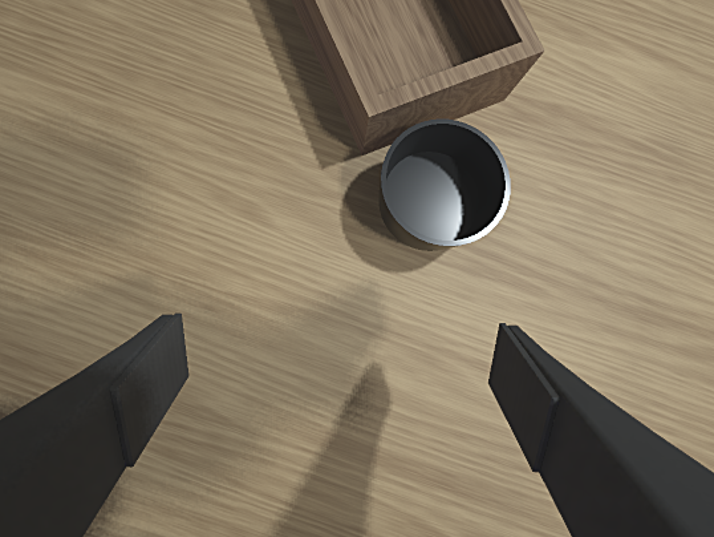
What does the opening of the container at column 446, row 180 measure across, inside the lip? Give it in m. 0.038
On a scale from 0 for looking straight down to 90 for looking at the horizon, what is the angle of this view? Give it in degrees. 7
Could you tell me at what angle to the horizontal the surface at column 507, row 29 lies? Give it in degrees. 89
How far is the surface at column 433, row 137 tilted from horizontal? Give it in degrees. 85
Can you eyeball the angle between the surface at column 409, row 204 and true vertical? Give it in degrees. 90
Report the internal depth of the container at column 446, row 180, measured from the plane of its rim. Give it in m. 0.019
